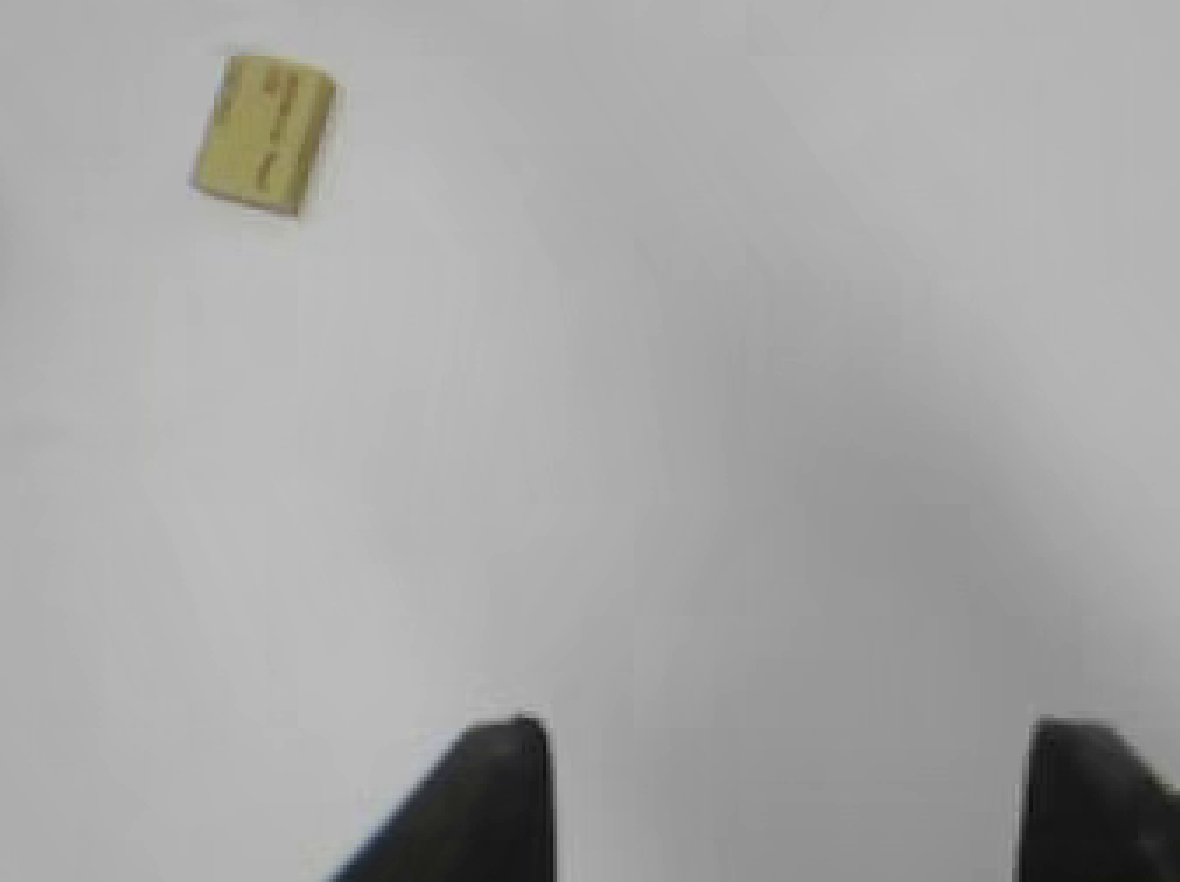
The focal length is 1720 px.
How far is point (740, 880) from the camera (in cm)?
35.8
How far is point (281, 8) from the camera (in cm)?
38.9
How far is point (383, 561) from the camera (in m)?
0.368
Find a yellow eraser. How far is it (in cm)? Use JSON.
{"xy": [274, 106], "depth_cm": 37.3}
